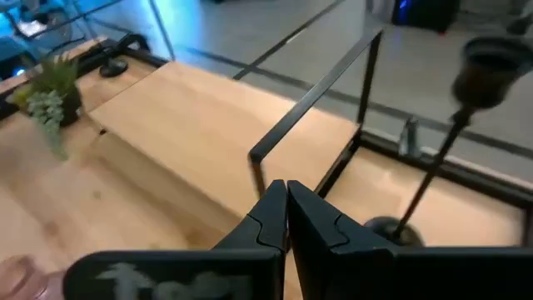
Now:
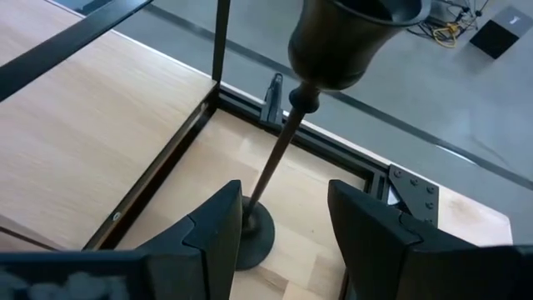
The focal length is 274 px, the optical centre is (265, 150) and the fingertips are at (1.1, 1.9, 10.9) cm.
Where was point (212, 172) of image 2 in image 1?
[362, 197]
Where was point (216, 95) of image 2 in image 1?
[358, 135]
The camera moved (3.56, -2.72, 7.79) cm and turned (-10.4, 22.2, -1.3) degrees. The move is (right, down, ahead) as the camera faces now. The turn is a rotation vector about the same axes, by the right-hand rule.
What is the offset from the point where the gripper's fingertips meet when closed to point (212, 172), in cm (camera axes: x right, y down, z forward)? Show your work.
Match in image 1: (362, 197)
Lens distortion: small
With the camera's turn undone = (362, 197) rotated by (10.4, -22.2, 1.3) degrees = (251, 146)
Disparity in x = 251 - 212 = 39 px
Pixels from centre = 251 - 265 = -14 px
Depth = (focal length · move right - pixels from centre · move ahead) / disparity = (274 · 3.56 - (-14) · 7.79) / 39 = (975.44 - (-109.06)) / 39 = 1084.5 / 39 = 27.8 cm
Right of the camera = (x - centre x) · depth / focal length = (212 - 265) · 27.8 / 274 = -5.4 cm
Down from the camera = (y - centre y) · depth / focal length = (172 - 150) · 27.8 / 274 = 2.2 cm
From the fingertips = (right, down, depth) - fingertips = (-5.4, 2.2, 27.8) - (1.1, 1.9, 10.9) = (-6.5, 0.3, 16.9) cm
If I closed now, would that point be between the fingertips? no
